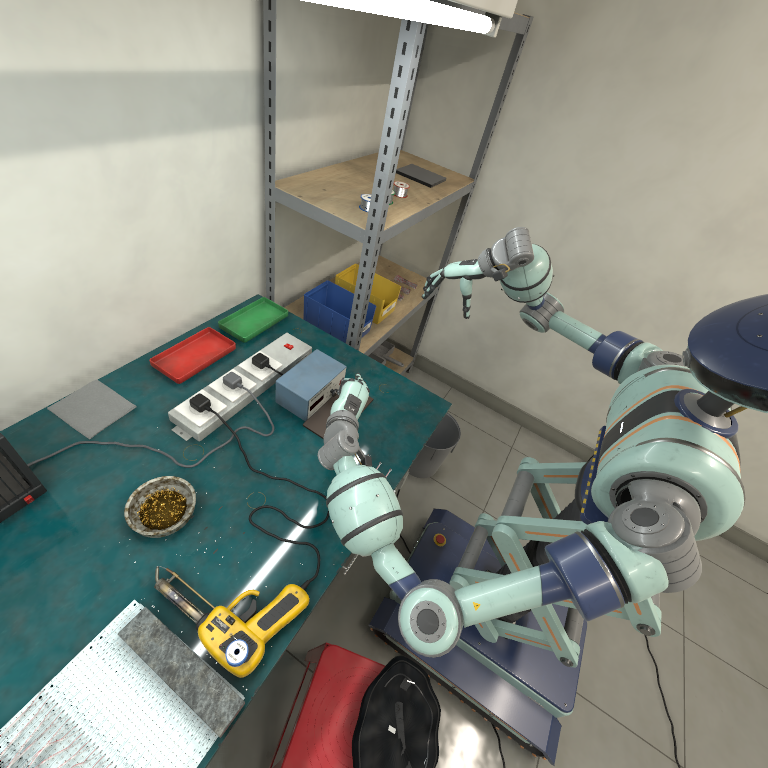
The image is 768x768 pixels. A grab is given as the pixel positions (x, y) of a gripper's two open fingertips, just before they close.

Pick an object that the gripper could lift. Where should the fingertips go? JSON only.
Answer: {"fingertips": [[171, 702], [186, 635]]}

